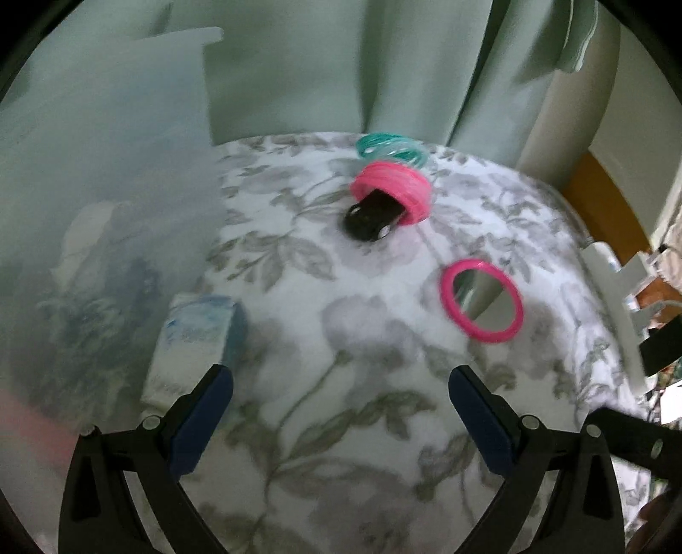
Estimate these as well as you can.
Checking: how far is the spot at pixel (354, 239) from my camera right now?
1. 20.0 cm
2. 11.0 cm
1
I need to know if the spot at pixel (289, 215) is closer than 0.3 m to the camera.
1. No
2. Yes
2
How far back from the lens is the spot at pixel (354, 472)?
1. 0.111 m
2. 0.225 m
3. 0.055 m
1
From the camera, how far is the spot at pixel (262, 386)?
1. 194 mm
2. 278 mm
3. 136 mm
3
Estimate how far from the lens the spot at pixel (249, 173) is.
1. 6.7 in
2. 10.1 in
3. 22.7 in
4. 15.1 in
2
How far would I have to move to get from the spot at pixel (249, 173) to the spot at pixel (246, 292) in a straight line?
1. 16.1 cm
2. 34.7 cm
1
